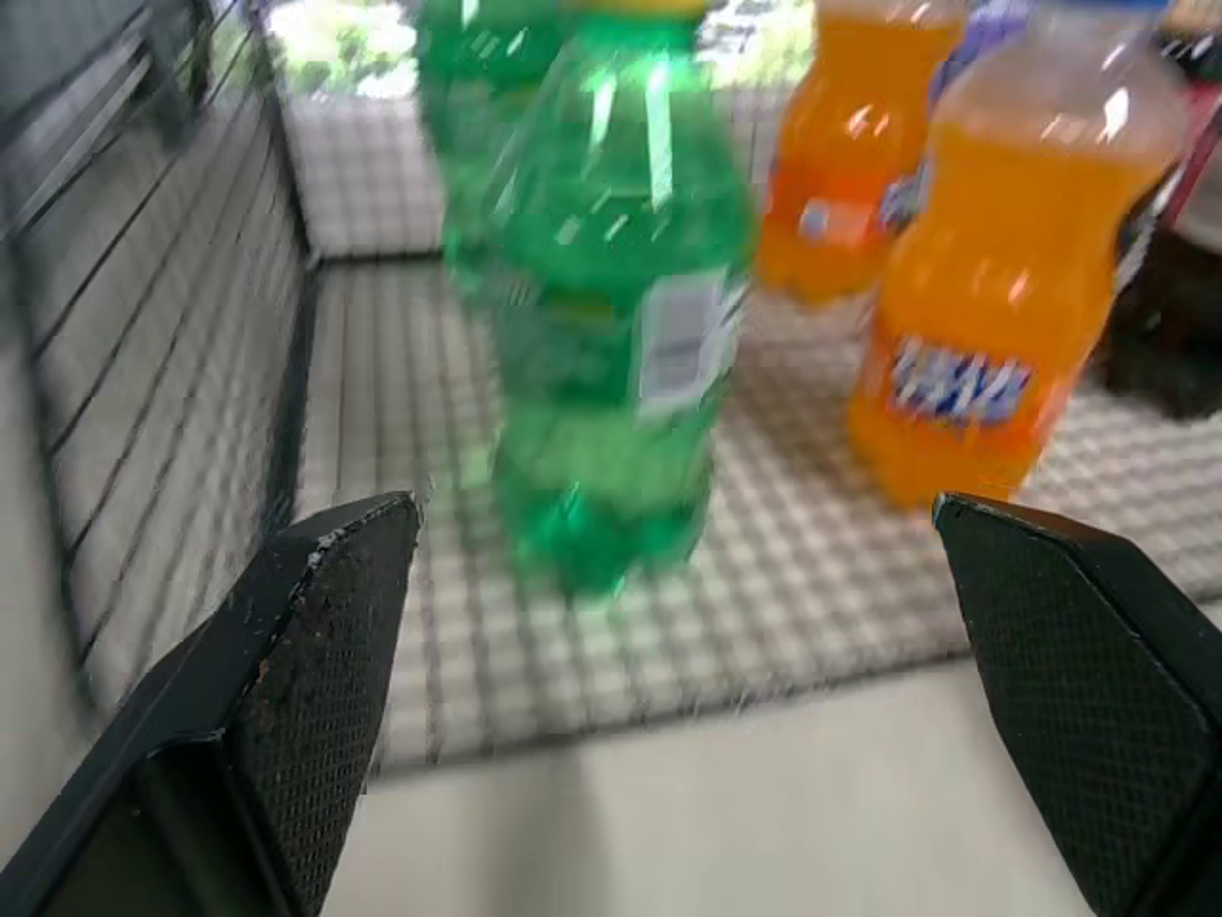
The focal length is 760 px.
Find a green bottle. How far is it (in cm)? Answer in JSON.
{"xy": [621, 195], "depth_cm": 14.3}
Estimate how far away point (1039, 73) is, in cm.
17.4
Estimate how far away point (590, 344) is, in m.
0.155
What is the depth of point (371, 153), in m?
0.337
